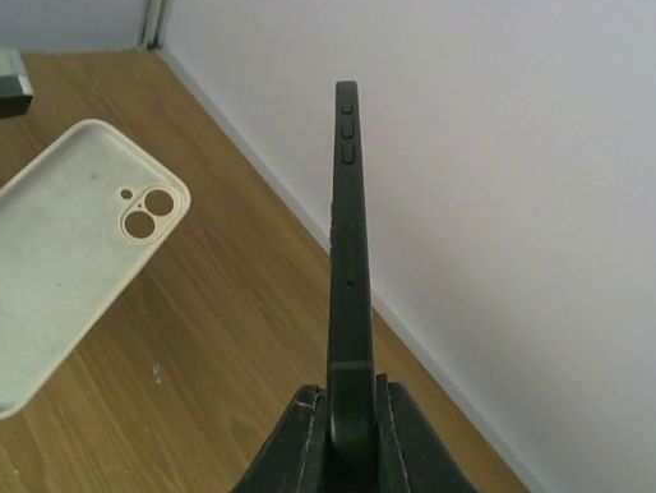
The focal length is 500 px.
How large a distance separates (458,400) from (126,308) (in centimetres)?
37.6

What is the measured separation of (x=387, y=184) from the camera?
585 millimetres

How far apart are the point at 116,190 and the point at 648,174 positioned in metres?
0.40

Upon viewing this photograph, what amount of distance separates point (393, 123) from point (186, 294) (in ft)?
0.94

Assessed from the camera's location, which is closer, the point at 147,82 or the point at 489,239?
the point at 489,239

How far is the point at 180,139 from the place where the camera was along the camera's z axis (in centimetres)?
65.9

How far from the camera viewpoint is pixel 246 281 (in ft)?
1.82

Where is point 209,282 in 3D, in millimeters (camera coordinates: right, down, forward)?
(-124, 38, 534)

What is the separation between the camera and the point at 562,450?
0.53 m

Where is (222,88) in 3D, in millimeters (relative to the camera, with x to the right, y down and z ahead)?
(-155, -232, 737)

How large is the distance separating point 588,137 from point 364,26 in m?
0.27

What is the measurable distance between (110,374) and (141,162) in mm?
218

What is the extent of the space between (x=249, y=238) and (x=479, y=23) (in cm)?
33.7

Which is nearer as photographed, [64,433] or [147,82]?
[64,433]

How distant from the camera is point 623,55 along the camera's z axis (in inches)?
15.02

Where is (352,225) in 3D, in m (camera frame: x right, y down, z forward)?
(0.006, -0.005, 0.113)

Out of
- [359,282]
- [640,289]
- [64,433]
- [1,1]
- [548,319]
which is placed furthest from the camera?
[1,1]

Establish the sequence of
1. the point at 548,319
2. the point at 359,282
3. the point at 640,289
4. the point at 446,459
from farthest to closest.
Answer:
the point at 548,319 > the point at 640,289 > the point at 359,282 > the point at 446,459

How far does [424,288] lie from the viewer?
1.943ft

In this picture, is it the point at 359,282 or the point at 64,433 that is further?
the point at 64,433

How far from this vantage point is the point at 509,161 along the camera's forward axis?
0.47m

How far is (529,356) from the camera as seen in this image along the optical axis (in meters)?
0.52

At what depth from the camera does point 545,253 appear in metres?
0.48
